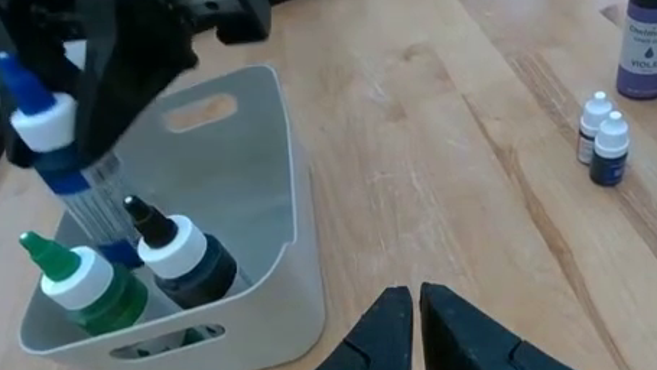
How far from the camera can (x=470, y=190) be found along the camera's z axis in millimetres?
316

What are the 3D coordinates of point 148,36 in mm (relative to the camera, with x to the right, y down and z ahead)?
(-87, -72, 240)

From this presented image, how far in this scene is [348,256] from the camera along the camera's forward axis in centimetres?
31.0

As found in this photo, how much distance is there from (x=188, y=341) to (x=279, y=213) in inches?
5.10

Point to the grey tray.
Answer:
(263, 262)

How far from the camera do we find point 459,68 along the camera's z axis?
1.365 feet

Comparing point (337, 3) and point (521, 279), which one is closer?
point (521, 279)

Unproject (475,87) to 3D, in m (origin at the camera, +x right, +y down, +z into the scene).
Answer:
(0.125, -0.082, 0.390)

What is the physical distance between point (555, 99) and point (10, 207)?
0.52 metres

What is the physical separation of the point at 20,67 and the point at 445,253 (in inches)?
9.33

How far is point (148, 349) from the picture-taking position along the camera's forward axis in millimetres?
238

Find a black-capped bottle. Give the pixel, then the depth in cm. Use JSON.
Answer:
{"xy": [184, 256], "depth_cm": 22.1}

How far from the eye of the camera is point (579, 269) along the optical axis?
0.817 ft

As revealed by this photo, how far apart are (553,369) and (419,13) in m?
0.50

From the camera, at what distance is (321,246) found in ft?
1.06

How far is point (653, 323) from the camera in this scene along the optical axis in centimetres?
21.6

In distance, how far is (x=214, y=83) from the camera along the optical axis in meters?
0.35

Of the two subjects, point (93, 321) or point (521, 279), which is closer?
point (93, 321)

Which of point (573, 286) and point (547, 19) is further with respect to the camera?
point (547, 19)

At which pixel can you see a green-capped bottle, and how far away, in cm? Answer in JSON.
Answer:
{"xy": [85, 282], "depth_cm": 22.4}
